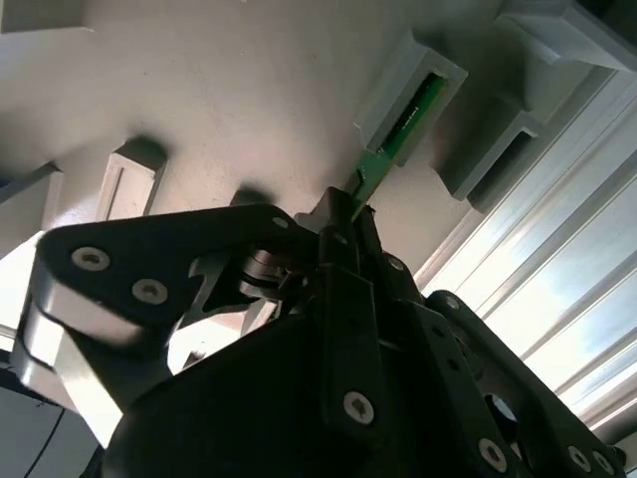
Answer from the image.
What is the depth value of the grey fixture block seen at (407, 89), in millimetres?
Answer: 121 mm
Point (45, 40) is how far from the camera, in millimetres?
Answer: 137 mm
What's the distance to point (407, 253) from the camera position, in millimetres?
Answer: 181 mm
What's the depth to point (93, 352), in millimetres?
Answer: 69 mm
